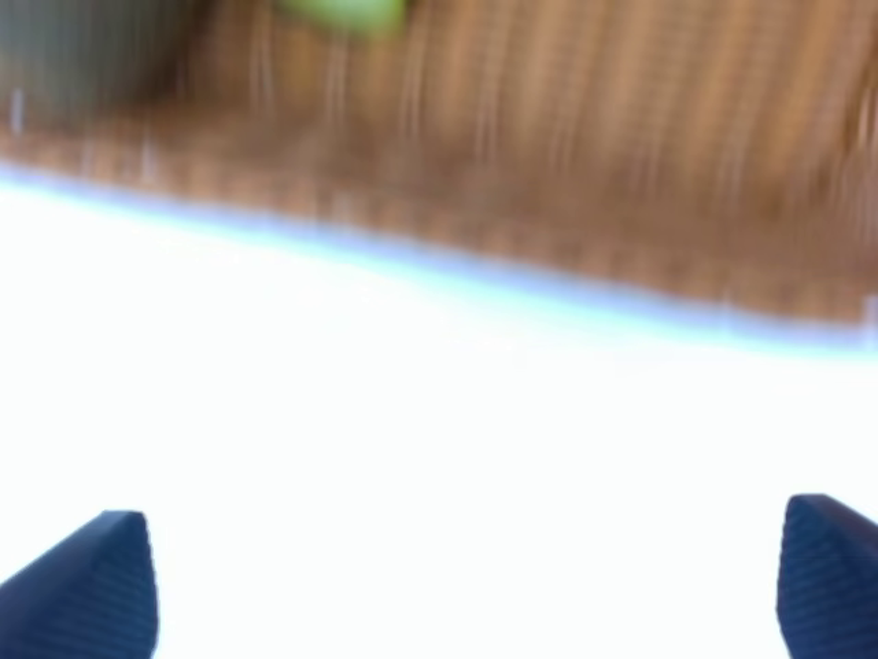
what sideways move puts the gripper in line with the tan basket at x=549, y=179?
right: 31 millimetres
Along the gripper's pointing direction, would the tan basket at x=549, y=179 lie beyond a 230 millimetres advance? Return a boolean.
false
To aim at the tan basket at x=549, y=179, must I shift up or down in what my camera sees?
up
